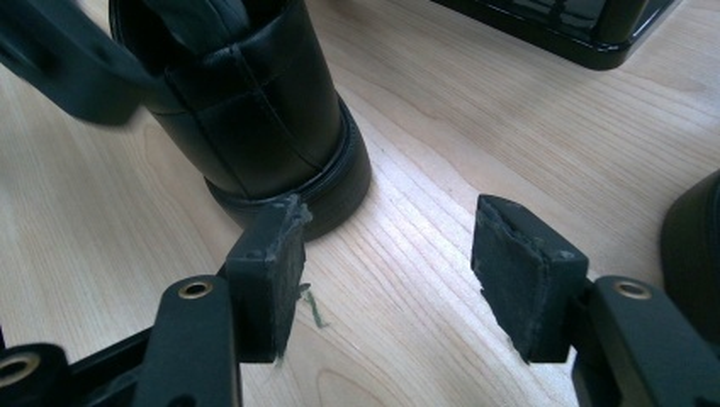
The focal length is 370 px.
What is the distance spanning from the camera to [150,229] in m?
0.212

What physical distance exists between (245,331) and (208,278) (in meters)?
0.013

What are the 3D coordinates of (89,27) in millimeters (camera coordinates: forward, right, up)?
(80, -59, 38)

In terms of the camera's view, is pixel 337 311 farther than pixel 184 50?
Yes

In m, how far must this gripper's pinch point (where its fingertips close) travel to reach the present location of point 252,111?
0.060

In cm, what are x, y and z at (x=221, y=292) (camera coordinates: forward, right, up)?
(6.8, -2.5, -1.7)

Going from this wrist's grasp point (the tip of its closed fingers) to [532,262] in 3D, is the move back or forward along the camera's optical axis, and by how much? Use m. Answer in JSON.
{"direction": "back", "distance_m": 0.042}

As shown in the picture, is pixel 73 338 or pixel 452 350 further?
pixel 73 338

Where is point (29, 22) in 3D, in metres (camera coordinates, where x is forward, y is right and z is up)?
(0.075, -0.067, 0.037)

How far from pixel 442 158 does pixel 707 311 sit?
11.7 cm

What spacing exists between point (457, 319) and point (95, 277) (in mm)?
196

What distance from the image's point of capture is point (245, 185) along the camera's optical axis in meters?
0.149

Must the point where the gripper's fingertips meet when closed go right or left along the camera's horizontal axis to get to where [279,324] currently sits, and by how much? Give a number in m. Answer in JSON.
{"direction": "left", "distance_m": 0.025}

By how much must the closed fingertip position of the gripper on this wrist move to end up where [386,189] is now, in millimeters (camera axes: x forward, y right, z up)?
(79, 5, 14)

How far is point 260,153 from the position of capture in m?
0.138

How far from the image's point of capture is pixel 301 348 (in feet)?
0.539

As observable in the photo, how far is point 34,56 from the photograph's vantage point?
79 mm

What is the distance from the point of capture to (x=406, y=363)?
15.3 centimetres

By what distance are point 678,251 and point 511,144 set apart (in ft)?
0.265

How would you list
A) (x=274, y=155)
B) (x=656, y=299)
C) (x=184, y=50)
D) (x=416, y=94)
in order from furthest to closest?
1. (x=416, y=94)
2. (x=274, y=155)
3. (x=184, y=50)
4. (x=656, y=299)

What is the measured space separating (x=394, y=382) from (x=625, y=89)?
0.184m

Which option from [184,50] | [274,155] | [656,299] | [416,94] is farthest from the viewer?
[416,94]

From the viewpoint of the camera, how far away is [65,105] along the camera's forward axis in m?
0.087

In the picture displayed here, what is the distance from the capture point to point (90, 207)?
0.230 metres

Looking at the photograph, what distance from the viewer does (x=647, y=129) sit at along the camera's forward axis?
175 millimetres

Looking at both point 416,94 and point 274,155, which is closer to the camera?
point 274,155

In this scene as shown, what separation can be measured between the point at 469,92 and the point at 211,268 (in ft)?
0.557
